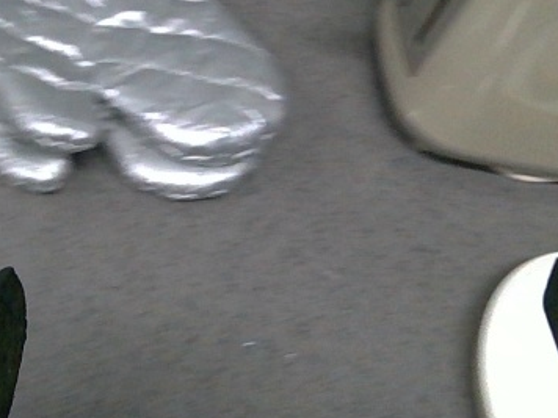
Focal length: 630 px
lateral correction for the toaster at column 550, row 38 - right
the toaster at column 550, row 38 ahead of fingertips along the gripper's axis - 0.241 meters
